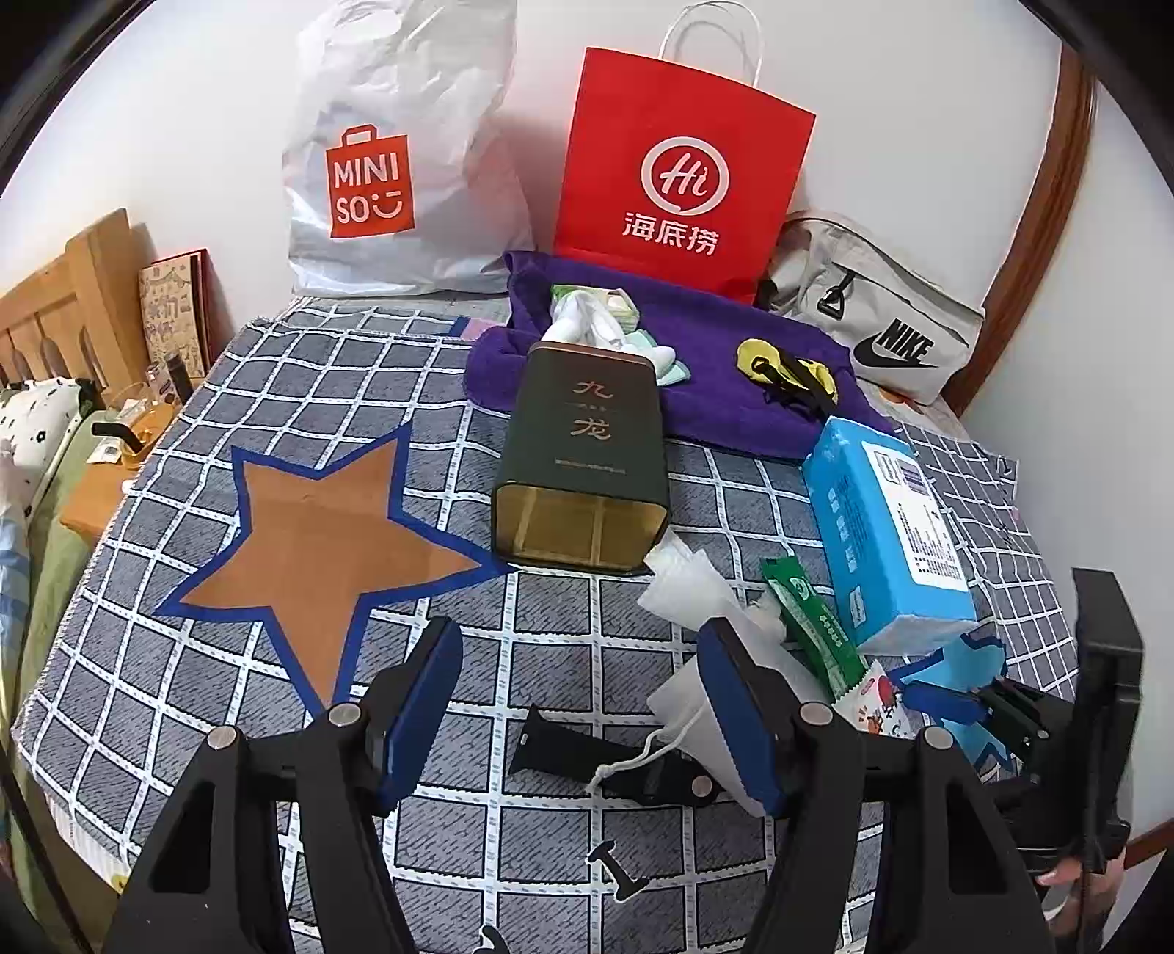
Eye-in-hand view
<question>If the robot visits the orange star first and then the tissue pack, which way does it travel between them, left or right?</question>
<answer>right</answer>
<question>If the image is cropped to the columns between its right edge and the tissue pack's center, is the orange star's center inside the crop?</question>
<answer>no</answer>
